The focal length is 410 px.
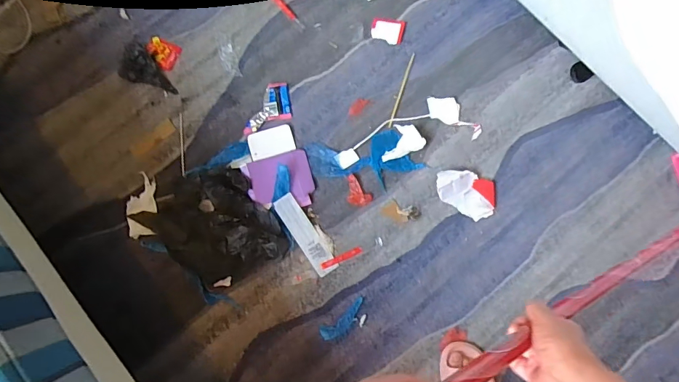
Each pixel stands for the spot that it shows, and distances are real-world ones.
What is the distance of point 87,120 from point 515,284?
1.032 metres

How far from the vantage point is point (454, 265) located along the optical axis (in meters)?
0.897

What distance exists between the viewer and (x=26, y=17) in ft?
3.397

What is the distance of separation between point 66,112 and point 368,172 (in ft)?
2.378

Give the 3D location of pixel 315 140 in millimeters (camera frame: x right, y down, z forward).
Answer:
(-55, -115, 937)

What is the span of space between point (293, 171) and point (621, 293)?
0.750 meters

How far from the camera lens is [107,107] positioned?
96.9 centimetres

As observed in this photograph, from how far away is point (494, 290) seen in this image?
2.906ft

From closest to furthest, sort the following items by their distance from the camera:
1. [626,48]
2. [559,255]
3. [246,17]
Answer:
[626,48] < [559,255] < [246,17]

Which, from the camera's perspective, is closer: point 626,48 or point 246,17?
point 626,48

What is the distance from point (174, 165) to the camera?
939 mm

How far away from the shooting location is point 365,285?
88.3cm

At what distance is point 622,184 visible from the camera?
2.955ft

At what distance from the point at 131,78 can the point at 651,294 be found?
1.252 metres

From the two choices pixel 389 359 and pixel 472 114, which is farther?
pixel 472 114

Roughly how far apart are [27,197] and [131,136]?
242 millimetres

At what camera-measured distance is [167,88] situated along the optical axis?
3.212 ft

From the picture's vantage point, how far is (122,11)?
1.000m

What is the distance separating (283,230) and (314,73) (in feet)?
1.234

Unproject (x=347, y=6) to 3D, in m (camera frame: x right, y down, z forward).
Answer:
(0.018, -0.444, 0.991)

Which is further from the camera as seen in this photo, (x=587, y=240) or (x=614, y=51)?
(x=587, y=240)

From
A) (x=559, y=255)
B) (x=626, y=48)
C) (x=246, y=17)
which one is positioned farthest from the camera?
(x=246, y=17)

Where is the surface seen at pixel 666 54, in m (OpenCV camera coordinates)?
(0.564, -0.236, 0.713)
